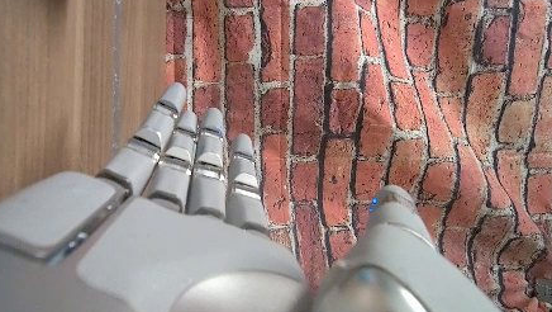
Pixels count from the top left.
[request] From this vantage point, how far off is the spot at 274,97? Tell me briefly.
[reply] Roughly 576 millimetres from the viewpoint.
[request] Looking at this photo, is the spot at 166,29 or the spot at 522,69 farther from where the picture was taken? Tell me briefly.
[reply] The spot at 522,69, by depth.
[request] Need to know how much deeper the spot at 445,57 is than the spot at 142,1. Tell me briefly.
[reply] Approximately 298 millimetres.
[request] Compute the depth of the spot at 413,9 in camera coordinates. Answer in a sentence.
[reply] It's 650 millimetres away.
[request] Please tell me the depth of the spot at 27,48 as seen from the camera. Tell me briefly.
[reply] Estimated at 140 millimetres.
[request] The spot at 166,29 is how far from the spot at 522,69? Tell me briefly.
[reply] approx 741 millimetres
